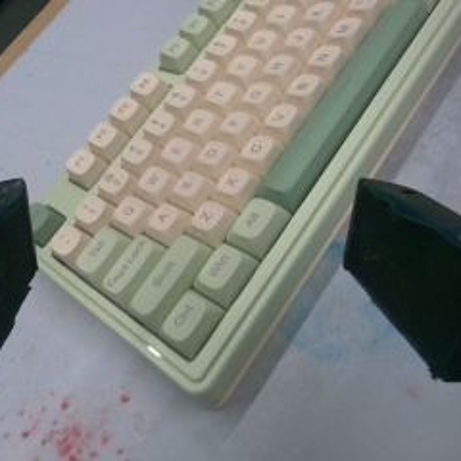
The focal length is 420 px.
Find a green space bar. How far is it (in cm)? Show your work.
Pixel: (294, 173)
Opposite edges: (328, 91), (360, 113)
Apparent size = √((360 - 328)² + (113 - 91)²) = 39 px
Real size ≈ 1.7 cm
Depth = focal length × real size / apparent size = 420 × 1.7 / 39 = 18.3 cm
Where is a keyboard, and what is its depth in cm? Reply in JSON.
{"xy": [187, 218], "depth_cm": 18.5}
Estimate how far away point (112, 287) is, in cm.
17.8
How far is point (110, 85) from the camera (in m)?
0.320
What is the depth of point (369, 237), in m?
0.093
